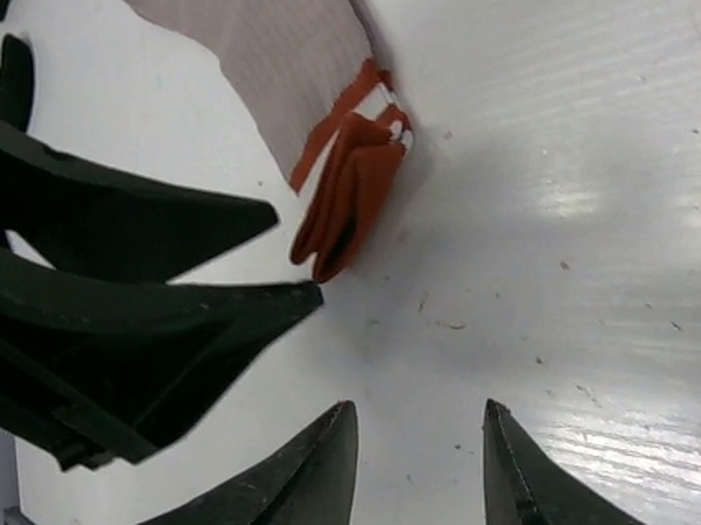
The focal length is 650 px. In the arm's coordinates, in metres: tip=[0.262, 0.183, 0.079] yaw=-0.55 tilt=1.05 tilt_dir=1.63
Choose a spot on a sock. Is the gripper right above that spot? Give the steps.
Sock: pixel (272, 10)
Going straight down, the gripper lands at: (585, 388)
Error right in the image: about -0.165 m
Error up in the image: about 0.157 m
Image right, in the arm's axes = (cos(yaw), sin(yaw)) = (cos(-0.55), sin(-0.55)) = (0.853, -0.523)
Image up, in the arm's axes = (-sin(yaw), cos(yaw)) = (0.523, 0.853)
Move = error right * image right + error up * image up = -0.165 * (0.853, -0.523) + 0.157 * (0.523, 0.853) = (-0.059, 0.220) m
New position = tip + move = (0.262, 0.183) + (-0.059, 0.220) = (0.203, 0.403) m
Length of the move = sqrt((-0.059)^2 + 0.220^2) = 0.228 m
Lined up (within 0.02 m)? 0.228 >= 0.02, so no
